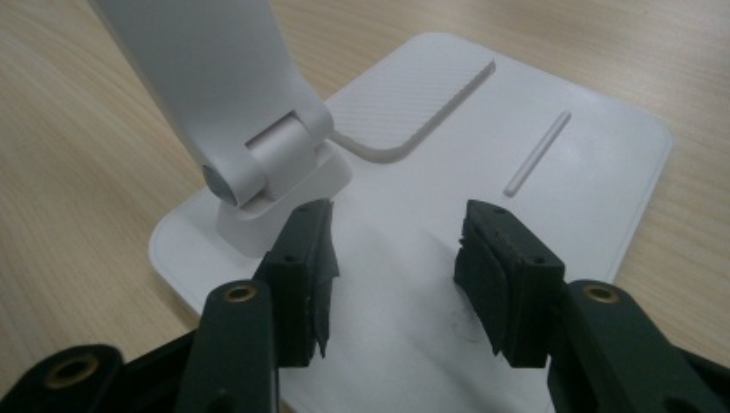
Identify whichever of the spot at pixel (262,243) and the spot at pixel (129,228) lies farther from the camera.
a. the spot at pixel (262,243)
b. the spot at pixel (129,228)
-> b. the spot at pixel (129,228)
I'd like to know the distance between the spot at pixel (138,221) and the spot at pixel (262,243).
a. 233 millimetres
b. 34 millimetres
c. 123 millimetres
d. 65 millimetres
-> d. 65 millimetres
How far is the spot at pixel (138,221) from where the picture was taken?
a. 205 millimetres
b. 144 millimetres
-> b. 144 millimetres
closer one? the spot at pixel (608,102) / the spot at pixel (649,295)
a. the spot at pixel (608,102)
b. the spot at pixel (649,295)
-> b. the spot at pixel (649,295)
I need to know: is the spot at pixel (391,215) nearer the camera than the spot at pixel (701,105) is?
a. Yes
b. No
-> a. Yes
